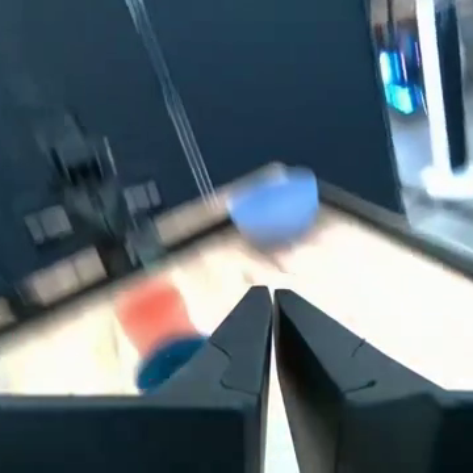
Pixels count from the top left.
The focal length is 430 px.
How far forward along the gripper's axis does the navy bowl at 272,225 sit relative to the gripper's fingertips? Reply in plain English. The approach-axis offset between the TCP and the navy bowl at 272,225 is 0.394 meters.
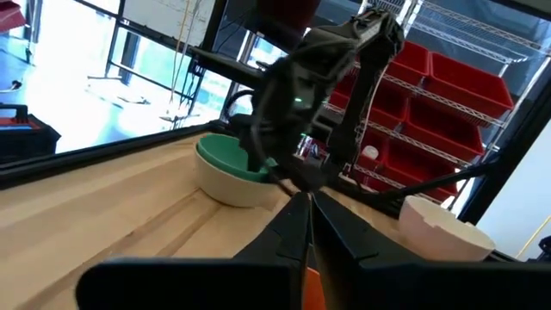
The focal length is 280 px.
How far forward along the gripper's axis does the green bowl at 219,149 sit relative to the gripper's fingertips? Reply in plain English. The approach-axis offset between the TCP and the green bowl at 219,149 is 0.397 meters.
